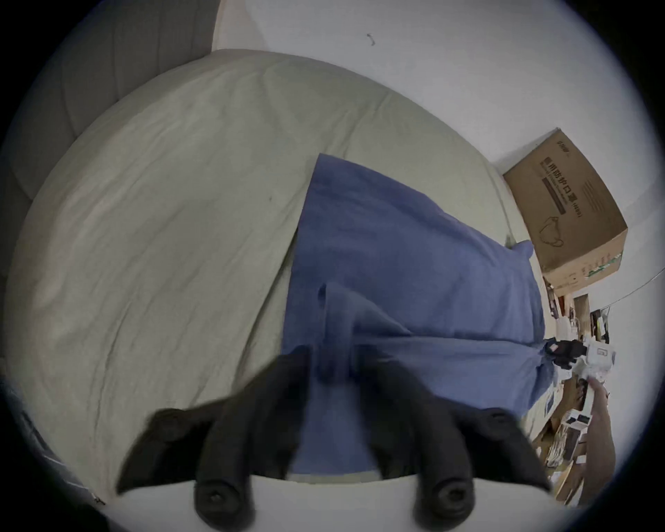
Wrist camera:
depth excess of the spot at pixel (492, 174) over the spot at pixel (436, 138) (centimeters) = 16.3
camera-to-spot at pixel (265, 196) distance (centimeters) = 17.1
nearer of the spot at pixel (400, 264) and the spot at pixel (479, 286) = spot at pixel (400, 264)
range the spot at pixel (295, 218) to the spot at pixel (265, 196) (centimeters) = 3.7
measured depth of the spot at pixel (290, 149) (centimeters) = 20.6
